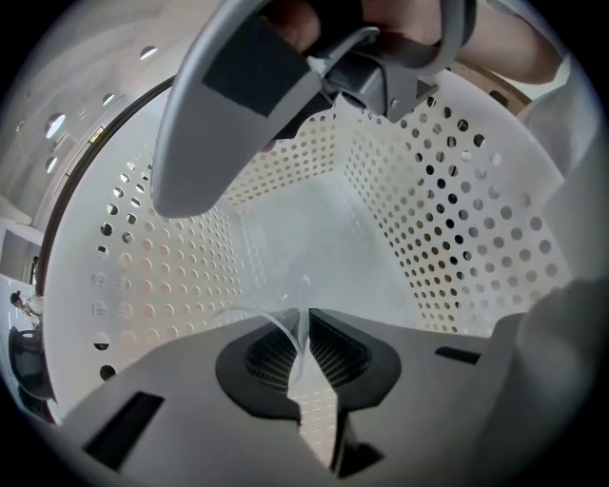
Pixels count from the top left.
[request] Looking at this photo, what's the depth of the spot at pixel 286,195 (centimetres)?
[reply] 26.8
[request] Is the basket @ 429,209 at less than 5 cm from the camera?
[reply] no
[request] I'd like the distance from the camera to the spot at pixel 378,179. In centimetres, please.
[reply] 17.2
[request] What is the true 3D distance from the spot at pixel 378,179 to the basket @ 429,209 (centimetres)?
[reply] 8.1
